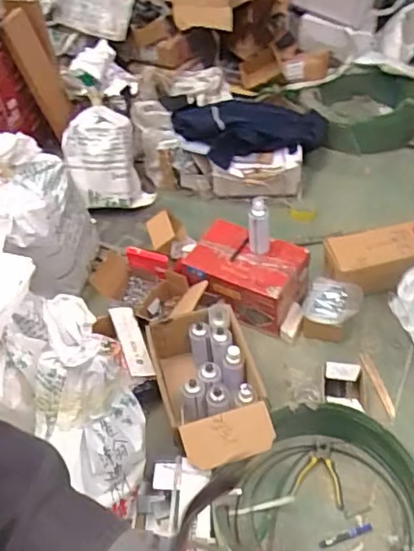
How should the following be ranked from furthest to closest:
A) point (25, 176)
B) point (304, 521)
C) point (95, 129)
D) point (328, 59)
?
point (328, 59) → point (95, 129) → point (25, 176) → point (304, 521)

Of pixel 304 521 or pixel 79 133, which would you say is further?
pixel 79 133

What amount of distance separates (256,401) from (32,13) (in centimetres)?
212.7

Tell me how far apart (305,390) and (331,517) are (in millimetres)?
387

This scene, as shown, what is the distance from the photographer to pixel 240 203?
7.367 ft

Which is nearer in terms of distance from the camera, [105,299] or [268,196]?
[105,299]

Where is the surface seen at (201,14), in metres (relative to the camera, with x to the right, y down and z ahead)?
(-0.023, -1.208, 2.691)

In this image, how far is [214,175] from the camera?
223.6 cm

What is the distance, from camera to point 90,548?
334 millimetres

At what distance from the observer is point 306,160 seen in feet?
7.427

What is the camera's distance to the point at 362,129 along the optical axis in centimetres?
233.8

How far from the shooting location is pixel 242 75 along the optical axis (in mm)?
2604

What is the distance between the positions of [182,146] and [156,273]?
0.604m

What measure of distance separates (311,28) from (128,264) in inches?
56.67

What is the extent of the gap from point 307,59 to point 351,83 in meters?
0.229

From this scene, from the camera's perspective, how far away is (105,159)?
2.183 metres

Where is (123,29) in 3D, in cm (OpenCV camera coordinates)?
(-36.6, -107.7, 255.1)

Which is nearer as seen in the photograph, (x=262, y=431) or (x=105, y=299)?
(x=262, y=431)

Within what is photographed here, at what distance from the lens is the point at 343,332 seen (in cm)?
178.4

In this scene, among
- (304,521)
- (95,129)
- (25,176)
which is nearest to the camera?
(304,521)

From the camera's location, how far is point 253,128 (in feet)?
7.305

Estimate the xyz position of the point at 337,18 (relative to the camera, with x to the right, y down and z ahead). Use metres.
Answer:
(0.583, -1.142, 2.570)

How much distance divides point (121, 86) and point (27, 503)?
8.179ft
